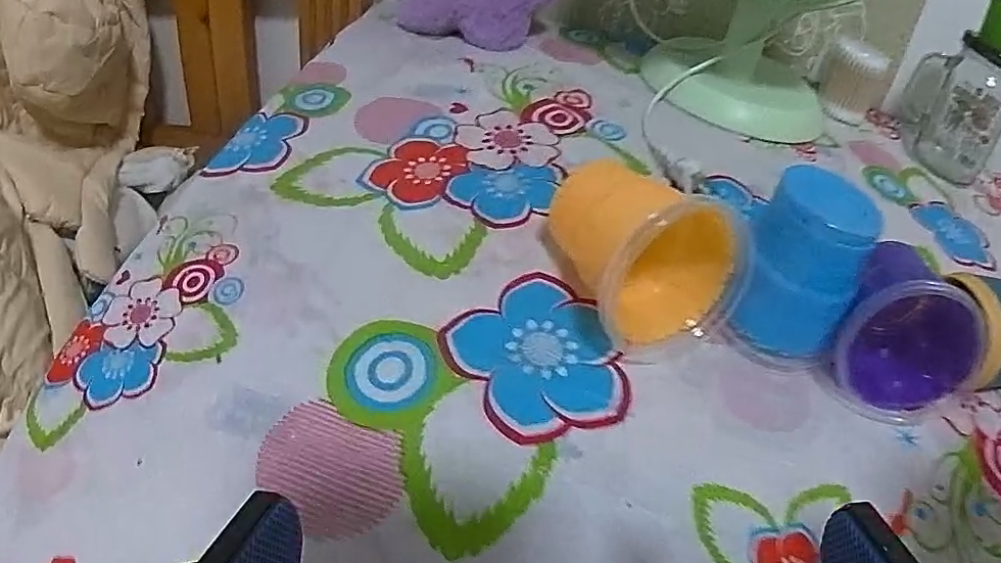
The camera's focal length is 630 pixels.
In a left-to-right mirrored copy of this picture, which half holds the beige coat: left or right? right
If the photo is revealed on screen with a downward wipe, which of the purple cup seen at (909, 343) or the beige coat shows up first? the beige coat
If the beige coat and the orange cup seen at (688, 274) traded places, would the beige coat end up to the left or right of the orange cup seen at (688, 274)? right
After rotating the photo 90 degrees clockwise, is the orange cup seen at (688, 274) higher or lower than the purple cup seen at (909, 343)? higher
